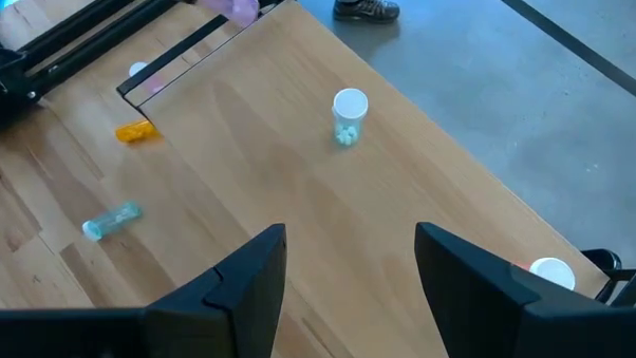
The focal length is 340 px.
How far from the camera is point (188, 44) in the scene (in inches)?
13.18

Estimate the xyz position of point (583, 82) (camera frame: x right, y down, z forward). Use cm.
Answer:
(115.3, -41.7, 144.5)

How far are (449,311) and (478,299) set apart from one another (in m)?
0.014

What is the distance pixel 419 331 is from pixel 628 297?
6.34 inches

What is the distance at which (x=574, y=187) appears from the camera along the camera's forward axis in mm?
1316

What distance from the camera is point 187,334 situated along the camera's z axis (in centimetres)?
4.2

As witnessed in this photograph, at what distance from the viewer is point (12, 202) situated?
45.6cm

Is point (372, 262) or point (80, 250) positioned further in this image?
point (80, 250)

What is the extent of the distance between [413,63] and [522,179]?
0.656 m

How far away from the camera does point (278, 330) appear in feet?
1.330

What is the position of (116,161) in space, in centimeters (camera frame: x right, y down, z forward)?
(-27.6, -2.5, 47.0)

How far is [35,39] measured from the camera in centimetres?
51.0

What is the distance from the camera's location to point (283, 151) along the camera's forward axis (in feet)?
1.030

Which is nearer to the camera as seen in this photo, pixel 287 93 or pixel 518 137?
pixel 287 93

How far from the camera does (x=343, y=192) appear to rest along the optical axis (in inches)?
11.90

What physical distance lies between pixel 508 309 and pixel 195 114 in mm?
315

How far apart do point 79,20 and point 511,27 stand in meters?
1.670

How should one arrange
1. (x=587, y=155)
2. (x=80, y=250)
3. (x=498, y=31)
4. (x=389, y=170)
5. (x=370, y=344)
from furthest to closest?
1. (x=498, y=31)
2. (x=587, y=155)
3. (x=80, y=250)
4. (x=389, y=170)
5. (x=370, y=344)

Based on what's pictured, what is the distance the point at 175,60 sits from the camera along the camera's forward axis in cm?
33.9

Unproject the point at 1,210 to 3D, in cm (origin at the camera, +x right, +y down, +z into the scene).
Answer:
(-41.6, 4.2, 45.3)

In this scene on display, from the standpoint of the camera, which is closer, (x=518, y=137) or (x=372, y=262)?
(x=372, y=262)

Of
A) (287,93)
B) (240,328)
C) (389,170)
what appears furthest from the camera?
(287,93)

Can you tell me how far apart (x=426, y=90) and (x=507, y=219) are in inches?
49.62
